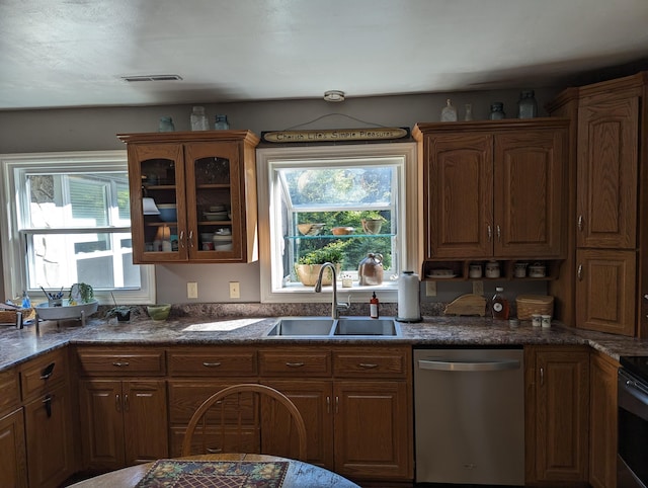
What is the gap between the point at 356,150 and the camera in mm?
3043

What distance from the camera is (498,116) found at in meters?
2.78

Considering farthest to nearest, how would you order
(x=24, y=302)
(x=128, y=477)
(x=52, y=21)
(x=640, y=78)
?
(x=24, y=302), (x=640, y=78), (x=52, y=21), (x=128, y=477)

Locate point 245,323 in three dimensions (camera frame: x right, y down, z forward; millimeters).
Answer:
(-516, 522, 2930)

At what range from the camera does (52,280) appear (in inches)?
133

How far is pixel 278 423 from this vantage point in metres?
2.53

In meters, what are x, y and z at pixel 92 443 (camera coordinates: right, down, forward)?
(-1.37, 1.18, 2.63)

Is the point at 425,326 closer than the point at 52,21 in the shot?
No

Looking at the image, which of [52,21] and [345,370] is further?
[345,370]

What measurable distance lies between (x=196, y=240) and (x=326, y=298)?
0.97 m

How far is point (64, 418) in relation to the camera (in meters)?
2.54

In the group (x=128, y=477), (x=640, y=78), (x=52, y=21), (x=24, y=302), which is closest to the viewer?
(x=128, y=477)

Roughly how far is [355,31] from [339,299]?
1.75 metres

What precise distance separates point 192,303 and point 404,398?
5.37 ft

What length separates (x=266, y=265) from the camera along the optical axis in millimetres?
3152

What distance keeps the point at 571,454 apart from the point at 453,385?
0.73 m

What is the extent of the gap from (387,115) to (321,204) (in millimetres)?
770

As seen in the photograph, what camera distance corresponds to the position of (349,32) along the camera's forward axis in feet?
6.54

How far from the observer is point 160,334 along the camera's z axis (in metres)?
2.71

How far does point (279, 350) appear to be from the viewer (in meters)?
2.55

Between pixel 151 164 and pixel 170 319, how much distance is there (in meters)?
1.08

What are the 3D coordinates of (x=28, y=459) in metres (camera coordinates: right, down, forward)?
(-1.51, 1.10, 2.28)
